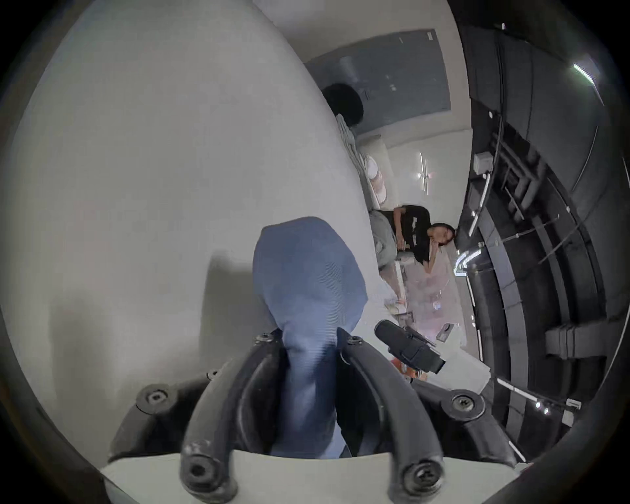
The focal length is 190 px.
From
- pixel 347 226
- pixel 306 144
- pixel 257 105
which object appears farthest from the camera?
pixel 347 226

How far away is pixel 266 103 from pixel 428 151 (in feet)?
12.125

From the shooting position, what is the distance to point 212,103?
0.437ft

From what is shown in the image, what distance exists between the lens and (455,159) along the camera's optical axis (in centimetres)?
275.7

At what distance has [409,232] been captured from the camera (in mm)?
1470

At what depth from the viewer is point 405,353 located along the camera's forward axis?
0.224 m

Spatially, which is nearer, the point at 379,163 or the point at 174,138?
the point at 174,138

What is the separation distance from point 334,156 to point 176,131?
56.6 centimetres

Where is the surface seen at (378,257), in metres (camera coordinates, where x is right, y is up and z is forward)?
(0.407, -0.031, 1.162)

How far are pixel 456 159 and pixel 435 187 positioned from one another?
845 millimetres

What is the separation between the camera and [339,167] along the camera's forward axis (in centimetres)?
61.6

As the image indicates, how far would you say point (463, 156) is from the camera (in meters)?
2.641

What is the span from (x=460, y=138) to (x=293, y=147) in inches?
153.75

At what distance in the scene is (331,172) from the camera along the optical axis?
49.0 cm

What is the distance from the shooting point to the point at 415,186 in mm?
3497

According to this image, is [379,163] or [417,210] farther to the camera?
[379,163]

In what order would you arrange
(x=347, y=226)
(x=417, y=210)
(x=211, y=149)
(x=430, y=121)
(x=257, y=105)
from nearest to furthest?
(x=211, y=149) < (x=257, y=105) < (x=347, y=226) < (x=417, y=210) < (x=430, y=121)

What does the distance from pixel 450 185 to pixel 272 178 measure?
4.655 m

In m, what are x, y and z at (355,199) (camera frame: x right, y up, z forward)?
(0.166, 0.217, 0.743)

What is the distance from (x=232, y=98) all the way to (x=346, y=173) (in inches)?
25.05

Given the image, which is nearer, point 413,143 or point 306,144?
point 306,144

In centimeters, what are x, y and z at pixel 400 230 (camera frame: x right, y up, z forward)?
(70.5, 18.1, 144.1)

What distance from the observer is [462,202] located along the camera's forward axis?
148.43 inches
